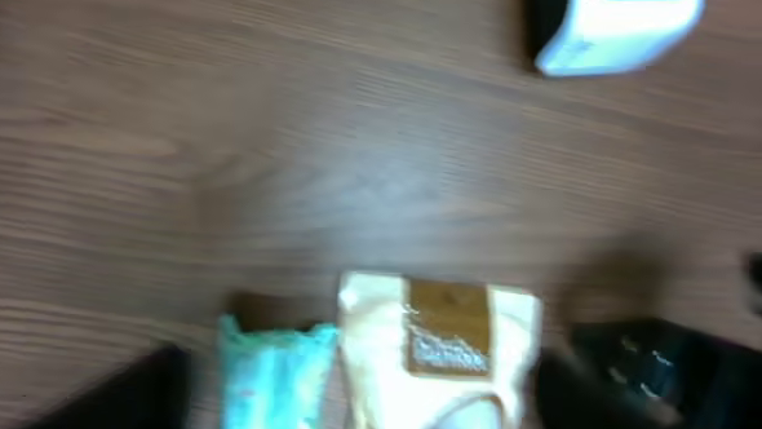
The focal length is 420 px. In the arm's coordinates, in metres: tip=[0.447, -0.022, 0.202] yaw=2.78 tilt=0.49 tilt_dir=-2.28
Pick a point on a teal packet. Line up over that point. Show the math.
Teal packet: pixel (277, 362)
Going straight down, the gripper lands at: (303, 263)
Gap right in the picture ~ -0.017 m
Gap up in the picture ~ -0.059 m
Picture right, in the arm's axes = (cos(yaw), sin(yaw)) = (cos(2.78), sin(2.78)) = (-0.935, 0.354)
Picture up, in the arm's axes = (-sin(yaw), cos(yaw)) = (-0.354, -0.935)
Move = gap right * picture right + gap up * picture up = -0.017 * (-0.935, 0.354) + (-0.059) * (-0.354, -0.935) = (0.037, 0.049) m
Target = tip + move = (0.447, -0.022) + (0.037, 0.049) = (0.484, 0.027) m
Length of the move = sqrt(0.037**2 + 0.049**2) = 0.061 m
Lined up before the move (within 0.02 m)? 0.061 >= 0.02, so no
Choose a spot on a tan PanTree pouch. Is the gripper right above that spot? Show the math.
Tan PanTree pouch: pixel (441, 337)
Going straight down, the gripper lands at: (303, 263)
Gap right in the picture ~ 0.093 m
Gap up in the picture ~ -0.048 m
Picture right, in the arm's axes = (cos(yaw), sin(yaw)) = (cos(2.78), sin(2.78)) = (-0.935, 0.354)
Picture up, in the arm's axes = (-sin(yaw), cos(yaw)) = (-0.354, -0.935)
Move = gap right * picture right + gap up * picture up = 0.093 * (-0.935, 0.354) + (-0.048) * (-0.354, -0.935) = (-0.070, 0.078) m
Target = tip + move = (0.447, -0.022) + (-0.070, 0.078) = (0.377, 0.056) m
Length of the move = sqrt((-0.070)**2 + 0.078**2) = 0.105 m
Lined up (within 0.02 m)? 0.105 >= 0.02, so no
